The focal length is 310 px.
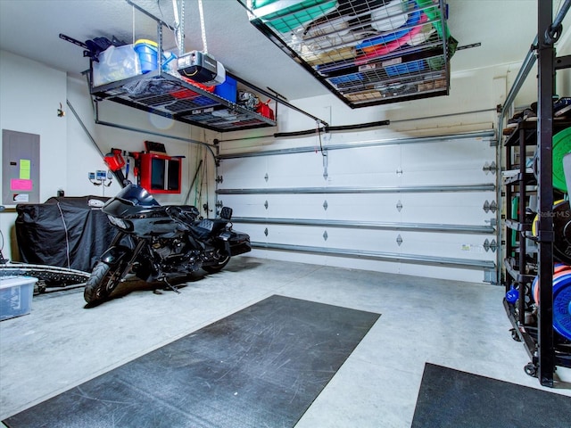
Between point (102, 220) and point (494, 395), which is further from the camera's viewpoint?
point (102, 220)

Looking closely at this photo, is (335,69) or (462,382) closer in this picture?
(462,382)

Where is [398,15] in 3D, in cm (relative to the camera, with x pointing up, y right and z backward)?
(146, 83, -225)

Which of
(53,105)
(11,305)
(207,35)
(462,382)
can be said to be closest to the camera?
(462,382)

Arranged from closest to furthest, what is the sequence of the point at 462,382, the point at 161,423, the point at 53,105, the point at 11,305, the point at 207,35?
the point at 161,423, the point at 462,382, the point at 11,305, the point at 207,35, the point at 53,105

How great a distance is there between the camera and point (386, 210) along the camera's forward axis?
4883 millimetres

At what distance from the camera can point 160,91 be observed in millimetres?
3676

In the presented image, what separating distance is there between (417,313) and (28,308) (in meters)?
3.78

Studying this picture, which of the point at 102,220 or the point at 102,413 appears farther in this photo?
the point at 102,220

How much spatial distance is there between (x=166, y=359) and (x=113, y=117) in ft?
14.1

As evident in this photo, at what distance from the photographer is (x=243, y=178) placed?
6316 millimetres

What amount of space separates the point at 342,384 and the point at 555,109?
2.63 metres

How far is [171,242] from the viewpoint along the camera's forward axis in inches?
153

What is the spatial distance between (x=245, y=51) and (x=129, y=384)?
3.77 meters

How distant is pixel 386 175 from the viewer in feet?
16.0

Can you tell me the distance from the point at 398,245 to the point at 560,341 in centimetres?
265

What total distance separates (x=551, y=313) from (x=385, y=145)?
3452mm

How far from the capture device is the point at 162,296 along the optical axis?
139 inches

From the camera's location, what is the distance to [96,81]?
352 centimetres

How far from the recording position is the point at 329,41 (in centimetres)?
268

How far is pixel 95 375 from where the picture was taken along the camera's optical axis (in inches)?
75.1

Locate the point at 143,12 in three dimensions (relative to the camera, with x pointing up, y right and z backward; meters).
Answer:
(1.95, -1.38, -2.96)

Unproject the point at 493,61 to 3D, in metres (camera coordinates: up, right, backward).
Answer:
(2.04, 2.77, -4.06)
